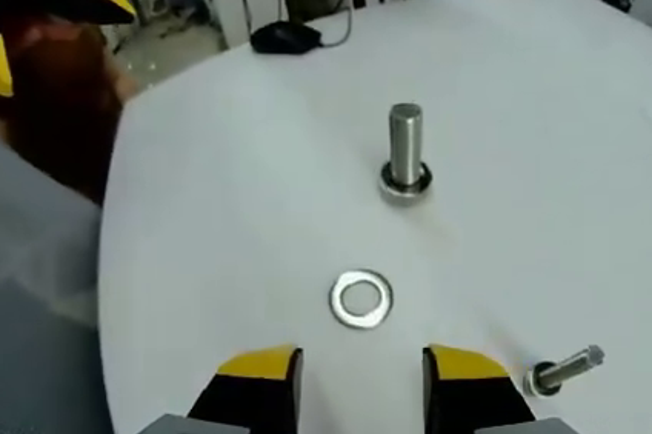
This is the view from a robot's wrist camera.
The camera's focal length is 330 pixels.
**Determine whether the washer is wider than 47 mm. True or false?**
false

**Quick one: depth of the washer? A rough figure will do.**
about 170 mm

